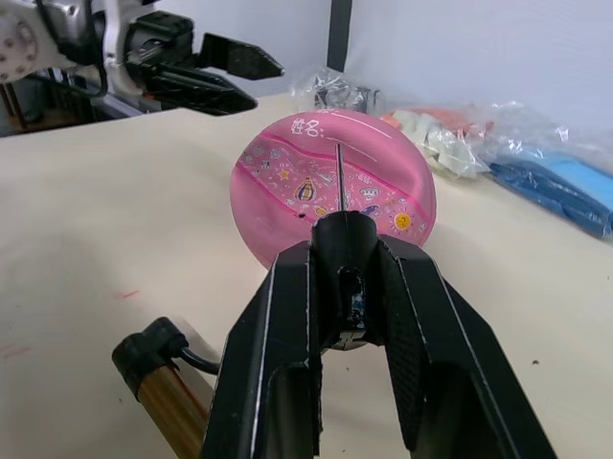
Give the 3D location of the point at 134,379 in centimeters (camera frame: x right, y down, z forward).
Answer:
(-10.7, 9.6, 23.2)

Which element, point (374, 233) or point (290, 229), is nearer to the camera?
point (374, 233)

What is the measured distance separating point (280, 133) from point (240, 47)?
0.279ft

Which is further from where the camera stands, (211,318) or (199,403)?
(211,318)

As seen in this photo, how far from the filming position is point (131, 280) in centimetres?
33.9

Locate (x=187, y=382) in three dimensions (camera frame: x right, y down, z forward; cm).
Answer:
(-8.1, 10.7, 25.2)

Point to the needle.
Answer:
[340,176]

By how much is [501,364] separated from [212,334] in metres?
0.26

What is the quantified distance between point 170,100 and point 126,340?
0.560ft

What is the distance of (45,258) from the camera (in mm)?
358

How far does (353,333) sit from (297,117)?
0.26 metres

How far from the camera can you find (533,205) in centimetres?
50.8

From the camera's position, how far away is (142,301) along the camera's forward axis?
31.8 centimetres

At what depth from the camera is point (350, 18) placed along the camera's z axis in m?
0.96

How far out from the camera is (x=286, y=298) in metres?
0.07

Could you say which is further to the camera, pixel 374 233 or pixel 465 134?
pixel 465 134

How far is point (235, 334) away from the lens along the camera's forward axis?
2.59 inches

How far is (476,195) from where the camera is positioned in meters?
0.52
